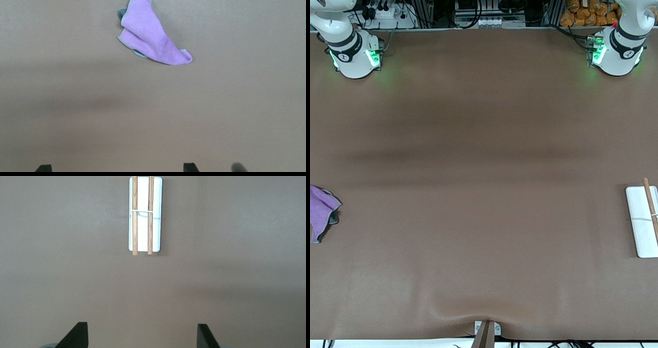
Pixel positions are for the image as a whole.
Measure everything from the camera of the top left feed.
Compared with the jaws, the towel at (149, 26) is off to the right.
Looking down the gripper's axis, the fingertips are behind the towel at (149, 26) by 14.9 inches.
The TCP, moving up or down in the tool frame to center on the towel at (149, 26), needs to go 6.1 inches up.
